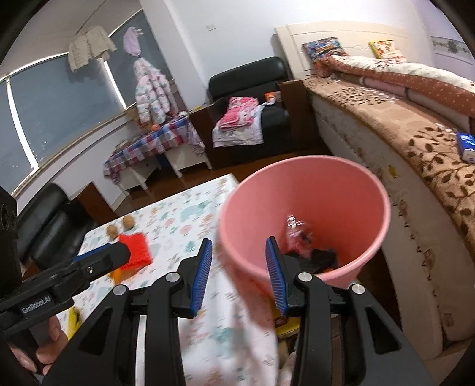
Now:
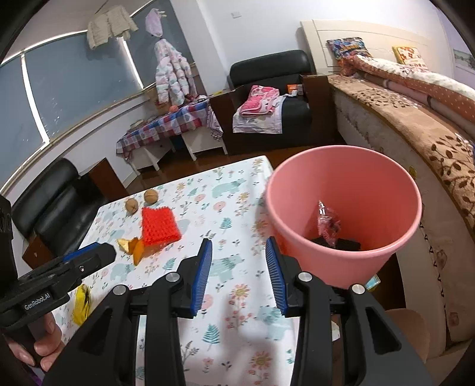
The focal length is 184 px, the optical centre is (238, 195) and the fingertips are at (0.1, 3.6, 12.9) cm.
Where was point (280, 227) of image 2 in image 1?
[228, 252]
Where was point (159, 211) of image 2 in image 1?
[134, 237]
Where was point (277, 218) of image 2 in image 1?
[226, 243]
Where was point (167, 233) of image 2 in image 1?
[141, 257]
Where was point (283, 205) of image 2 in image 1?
[246, 223]
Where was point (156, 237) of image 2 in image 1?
[131, 262]
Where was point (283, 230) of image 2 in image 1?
[231, 255]
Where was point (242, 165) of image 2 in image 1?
[209, 186]
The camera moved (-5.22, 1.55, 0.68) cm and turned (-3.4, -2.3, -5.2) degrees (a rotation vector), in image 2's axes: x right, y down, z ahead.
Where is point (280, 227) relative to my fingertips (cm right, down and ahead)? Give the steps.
Match in image 1: (228, 252)
Lens distortion: small
Without the rotation = (228, 252) rotated by (3.4, 2.3, 5.2) degrees = (231, 239)
Parallax in x = 231 - 280 = -49 px
Pixels from centre = 231 - 238 = -7 px
Depth = (focal length × move right - pixels from centre × move ahead) / parallax = (184 × (-5.22) - (-7) × 0.68) / (-49) = (-960.48 - (-4.76)) / (-49) = -955.72 / (-49) = 19.5 cm
Right of the camera ≈ 4.6 cm
Down from the camera ≈ 3.5 cm
Offset = (right, down, depth) - fingertips = (4.6, 3.5, 19.5) - (0.1, 3.6, 12.9) = (4.5, -0.1, 6.6) cm
Between the fingers? no
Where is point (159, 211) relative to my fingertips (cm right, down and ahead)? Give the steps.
Match in image 1: (134, 237)
Lens distortion: too large to triangulate
Depth ≈ 31.3 cm
Right of the camera ≈ -14.4 cm
Down from the camera ≈ 2.9 cm
Offset = (right, down, depth) - fingertips = (-14.4, 2.9, 31.3) - (0.1, 3.6, 12.9) = (-14.5, -0.7, 18.4) cm
Between the fingers? no
